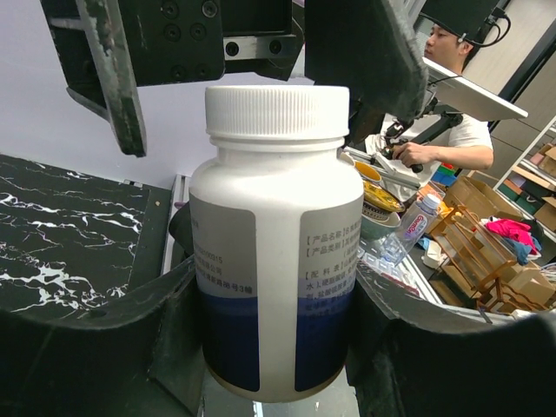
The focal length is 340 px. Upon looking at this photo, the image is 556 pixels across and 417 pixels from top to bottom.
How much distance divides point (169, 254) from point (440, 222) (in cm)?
272.4

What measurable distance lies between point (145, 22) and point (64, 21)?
0.026 meters

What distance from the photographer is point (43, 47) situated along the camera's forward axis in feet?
1.771

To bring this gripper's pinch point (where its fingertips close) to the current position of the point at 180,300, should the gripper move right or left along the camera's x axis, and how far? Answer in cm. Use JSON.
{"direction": "left", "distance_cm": 2.4}

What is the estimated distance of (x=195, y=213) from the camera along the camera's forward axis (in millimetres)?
90

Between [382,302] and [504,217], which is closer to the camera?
[382,302]

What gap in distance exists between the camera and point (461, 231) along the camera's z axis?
2.536m

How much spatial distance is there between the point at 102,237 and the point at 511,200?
3992 millimetres

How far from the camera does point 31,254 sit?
1.413 ft

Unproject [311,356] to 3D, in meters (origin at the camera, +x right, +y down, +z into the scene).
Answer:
(0.007, 0.030, 0.070)

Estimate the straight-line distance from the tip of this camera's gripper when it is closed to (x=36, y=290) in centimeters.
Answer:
38.2

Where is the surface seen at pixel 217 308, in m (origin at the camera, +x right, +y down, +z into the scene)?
(-0.015, 0.023, 0.080)

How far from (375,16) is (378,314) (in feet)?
0.274

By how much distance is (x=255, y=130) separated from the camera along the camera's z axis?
2.96 inches

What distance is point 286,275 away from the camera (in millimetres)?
82

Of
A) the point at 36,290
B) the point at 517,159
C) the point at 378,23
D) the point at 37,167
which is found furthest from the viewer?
the point at 517,159

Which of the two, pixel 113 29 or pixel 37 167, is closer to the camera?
pixel 113 29

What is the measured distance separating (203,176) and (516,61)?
4545 mm

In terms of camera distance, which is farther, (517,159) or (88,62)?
(517,159)

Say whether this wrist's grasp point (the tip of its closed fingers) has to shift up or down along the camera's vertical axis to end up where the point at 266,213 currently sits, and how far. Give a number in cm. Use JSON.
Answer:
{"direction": "up", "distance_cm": 1.9}

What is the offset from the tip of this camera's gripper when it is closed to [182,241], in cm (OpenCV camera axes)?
(-11.2, 1.6, 25.2)

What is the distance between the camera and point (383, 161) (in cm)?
132.3

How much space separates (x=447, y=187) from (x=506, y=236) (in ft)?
3.957

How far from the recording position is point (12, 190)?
0.504m

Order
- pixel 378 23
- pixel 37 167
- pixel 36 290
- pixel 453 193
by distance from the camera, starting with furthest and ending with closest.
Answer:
1. pixel 453 193
2. pixel 37 167
3. pixel 36 290
4. pixel 378 23

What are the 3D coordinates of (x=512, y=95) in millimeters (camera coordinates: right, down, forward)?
(2574, -1274, 3687)

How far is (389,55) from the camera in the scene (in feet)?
0.315
